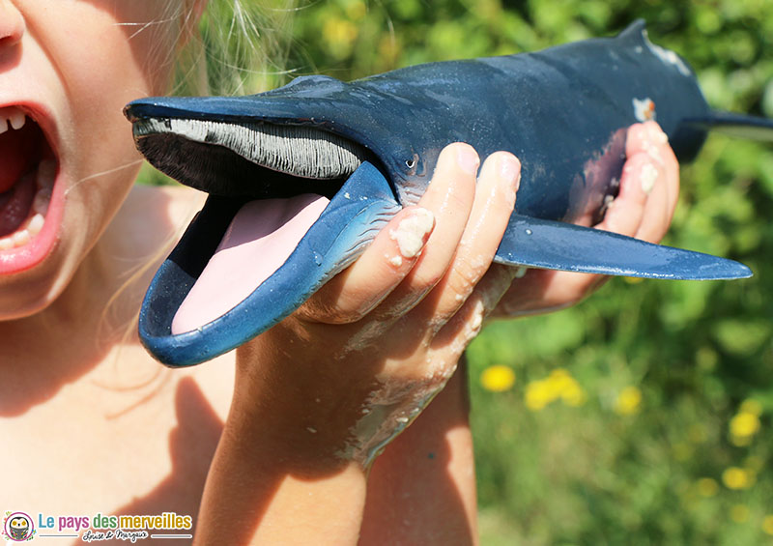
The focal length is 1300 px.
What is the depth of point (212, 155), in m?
0.407
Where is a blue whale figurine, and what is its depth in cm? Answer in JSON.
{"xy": [401, 157], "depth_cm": 43.3}
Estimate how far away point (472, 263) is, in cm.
45.8
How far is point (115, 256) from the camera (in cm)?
61.2
